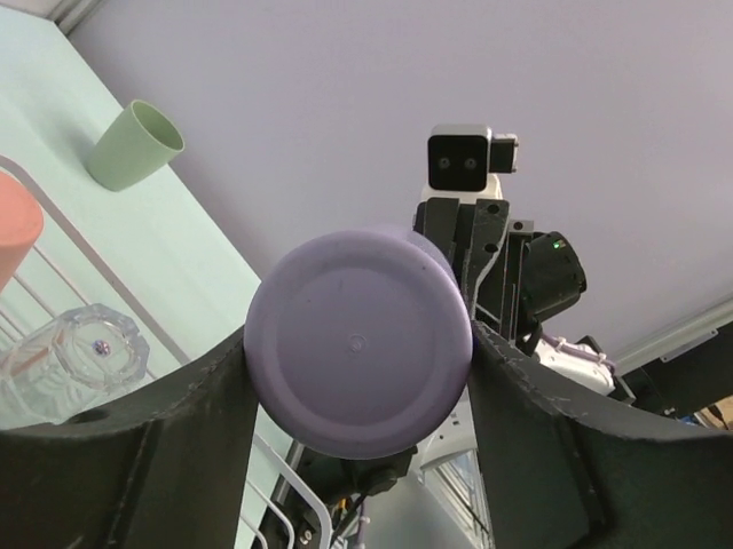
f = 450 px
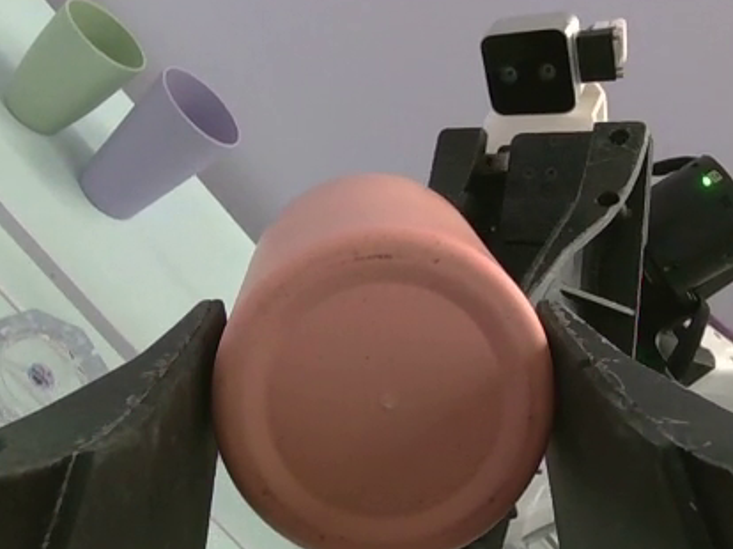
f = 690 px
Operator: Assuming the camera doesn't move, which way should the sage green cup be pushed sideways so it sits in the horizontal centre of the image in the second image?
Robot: right
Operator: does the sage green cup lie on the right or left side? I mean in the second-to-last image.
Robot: left
